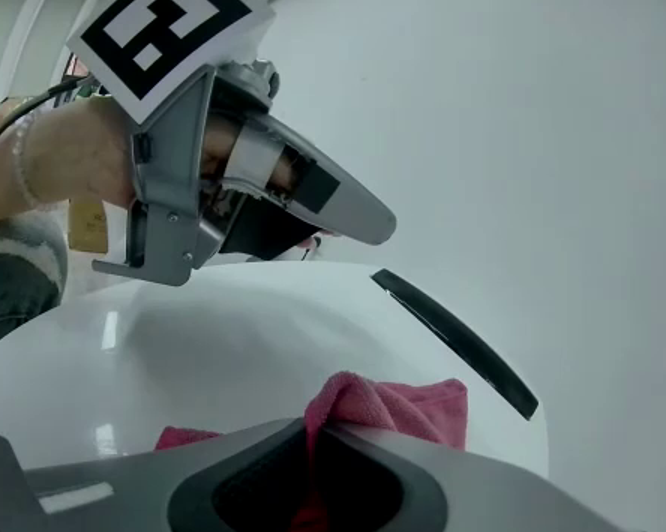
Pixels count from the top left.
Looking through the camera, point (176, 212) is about 9.2cm away.
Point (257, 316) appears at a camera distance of 18.6cm.
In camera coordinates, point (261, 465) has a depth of 5.4cm.
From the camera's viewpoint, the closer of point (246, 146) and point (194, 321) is point (246, 146).
